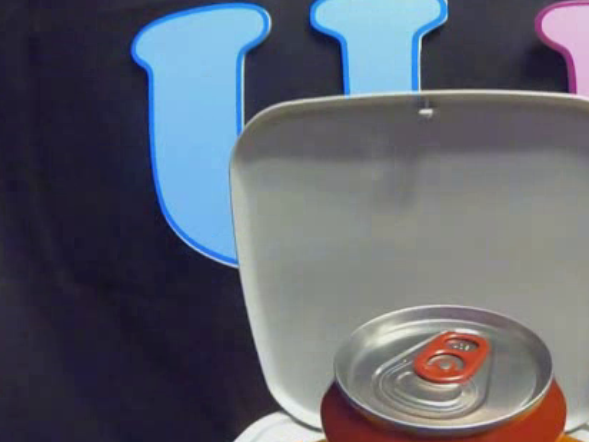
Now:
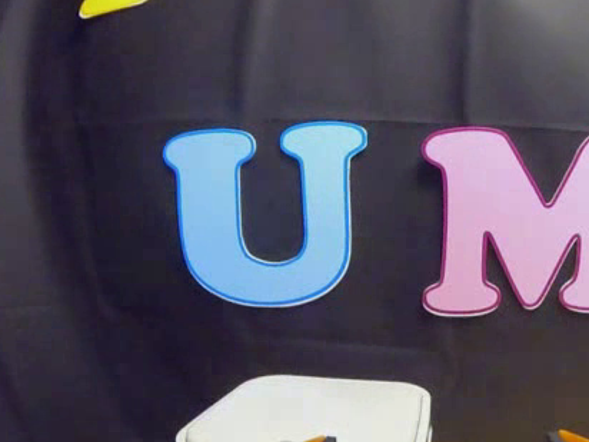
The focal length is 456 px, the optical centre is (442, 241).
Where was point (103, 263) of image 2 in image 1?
[55, 217]
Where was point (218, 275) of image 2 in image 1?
[201, 222]
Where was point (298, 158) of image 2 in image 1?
[337, 36]
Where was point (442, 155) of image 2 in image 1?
[565, 35]
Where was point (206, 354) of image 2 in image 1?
[194, 340]
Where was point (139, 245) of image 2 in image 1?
[99, 186]
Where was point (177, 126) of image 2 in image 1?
[158, 10]
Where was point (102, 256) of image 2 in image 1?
[54, 207]
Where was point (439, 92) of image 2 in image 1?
out of view
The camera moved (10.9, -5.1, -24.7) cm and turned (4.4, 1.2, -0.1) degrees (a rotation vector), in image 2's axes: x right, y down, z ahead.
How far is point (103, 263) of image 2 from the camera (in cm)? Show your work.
Match in image 1: (55, 217)
Lens distortion: too large to triangulate
Depth by eye ~ 68.3 cm
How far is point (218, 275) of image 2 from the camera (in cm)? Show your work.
Match in image 1: (201, 222)
Lens distortion: too large to triangulate
Depth by eye ~ 67.5 cm
